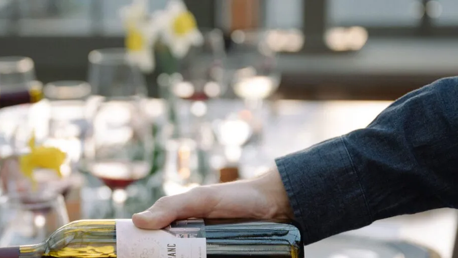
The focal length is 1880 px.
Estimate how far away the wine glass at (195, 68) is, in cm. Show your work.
Edges: (204, 31), (204, 100)
Real size ≈ 10.4 cm
Size in the image = 100 - 31 = 69 px
Distance = focal length · real size / size in the image = 1880 · 10.4 / 69 = 283.4 cm
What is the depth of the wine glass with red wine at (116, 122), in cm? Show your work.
Edges: (123, 48), (117, 216)
Real size ≈ 19.6 cm
Size in the image = √((123 - 117)² + (216 - 48)²) = 168 px
Distance = focal length · real size / size in the image = 1880 · 19.6 / 168 = 219.3 cm
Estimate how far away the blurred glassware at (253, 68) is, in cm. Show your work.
Edges: (248, 31), (255, 107)
Real size ≈ 11.5 cm
Size in the image = √((255 - 248)² + (107 - 31)²) = 76 px
Distance = focal length · real size / size in the image = 1880 · 11.5 / 76 = 284.5 cm
